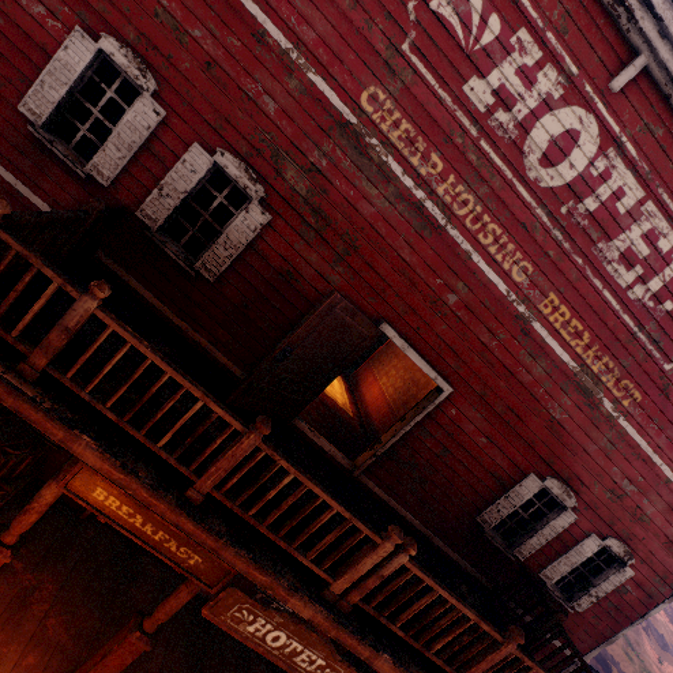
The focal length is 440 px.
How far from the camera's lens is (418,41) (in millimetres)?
6079

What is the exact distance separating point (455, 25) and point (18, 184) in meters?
6.53

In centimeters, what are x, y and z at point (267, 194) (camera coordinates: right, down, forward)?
(-104, -211, 642)

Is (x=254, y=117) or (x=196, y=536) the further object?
(x=254, y=117)

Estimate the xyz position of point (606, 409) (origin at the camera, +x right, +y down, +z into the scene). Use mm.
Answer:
(4774, 1302, 8118)

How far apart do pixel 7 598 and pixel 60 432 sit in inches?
160

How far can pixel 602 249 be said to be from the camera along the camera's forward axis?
7235 millimetres

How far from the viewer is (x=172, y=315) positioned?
267 inches

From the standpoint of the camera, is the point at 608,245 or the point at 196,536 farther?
the point at 608,245

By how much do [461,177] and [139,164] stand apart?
15.5 feet

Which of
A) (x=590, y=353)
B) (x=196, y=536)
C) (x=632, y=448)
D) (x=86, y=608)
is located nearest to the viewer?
(x=196, y=536)

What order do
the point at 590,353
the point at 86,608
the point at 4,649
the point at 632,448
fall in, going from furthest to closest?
1. the point at 632,448
2. the point at 590,353
3. the point at 86,608
4. the point at 4,649

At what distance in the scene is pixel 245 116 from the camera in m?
6.09

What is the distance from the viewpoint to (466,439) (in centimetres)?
802

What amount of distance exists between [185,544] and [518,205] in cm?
647

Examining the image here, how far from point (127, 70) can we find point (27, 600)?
7565mm

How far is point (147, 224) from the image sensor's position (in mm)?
6289

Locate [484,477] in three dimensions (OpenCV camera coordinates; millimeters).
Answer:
(2705, 2617, 8285)

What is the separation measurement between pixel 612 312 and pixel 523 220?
7.49 feet

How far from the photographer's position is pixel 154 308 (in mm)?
6724

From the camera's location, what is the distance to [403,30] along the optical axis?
237 inches

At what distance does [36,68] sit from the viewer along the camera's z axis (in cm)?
563
